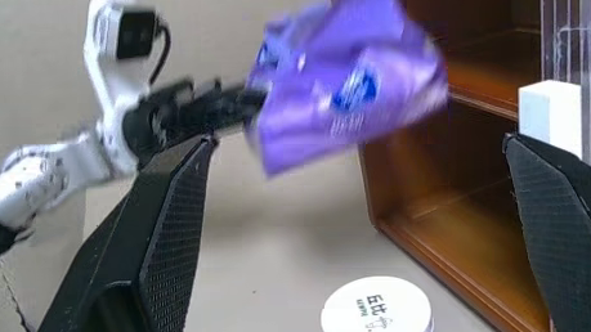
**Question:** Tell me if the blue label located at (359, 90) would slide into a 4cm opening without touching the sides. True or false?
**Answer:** True

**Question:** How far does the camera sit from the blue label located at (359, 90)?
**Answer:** 27.2cm

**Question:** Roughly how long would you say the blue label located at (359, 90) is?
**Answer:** 2.5cm

